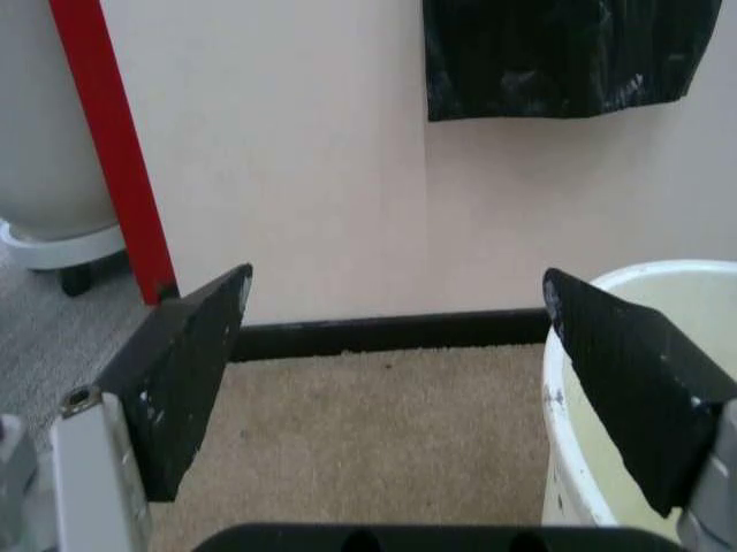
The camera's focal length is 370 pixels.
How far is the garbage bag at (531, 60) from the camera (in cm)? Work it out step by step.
Physical span ≈ 29.7 cm
Opposite edges: (426, 60), (699, 60)
Apparent span = 699 - 426 = 273 px
Distance from the camera = focal length · physical span / apparent span = 370 · 29.7 / 273 = 40.3 cm
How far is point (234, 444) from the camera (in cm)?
53.6
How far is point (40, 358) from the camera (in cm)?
69.7
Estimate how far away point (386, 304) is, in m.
0.606
